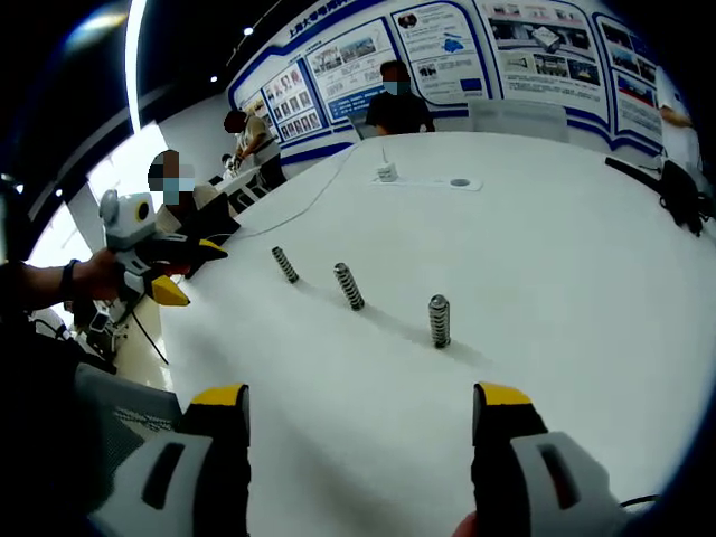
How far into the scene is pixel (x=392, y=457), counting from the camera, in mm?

135

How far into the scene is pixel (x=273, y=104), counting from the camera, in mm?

2722

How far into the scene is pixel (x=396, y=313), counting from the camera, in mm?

237

